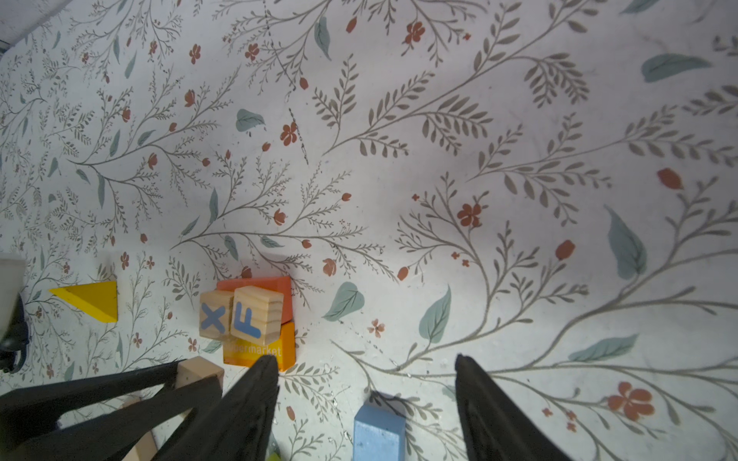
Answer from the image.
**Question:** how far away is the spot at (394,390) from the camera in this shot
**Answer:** Roughly 161 mm

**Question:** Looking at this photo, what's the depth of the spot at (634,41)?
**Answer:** Roughly 123 mm

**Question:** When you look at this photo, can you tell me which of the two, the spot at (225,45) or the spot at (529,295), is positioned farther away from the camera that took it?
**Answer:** The spot at (225,45)

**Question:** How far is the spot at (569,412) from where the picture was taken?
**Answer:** Roughly 127 mm

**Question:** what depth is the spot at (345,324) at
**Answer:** Roughly 175 mm

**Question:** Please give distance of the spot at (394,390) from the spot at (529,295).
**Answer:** Roughly 96 mm

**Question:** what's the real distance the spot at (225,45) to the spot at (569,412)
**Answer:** Roughly 344 mm

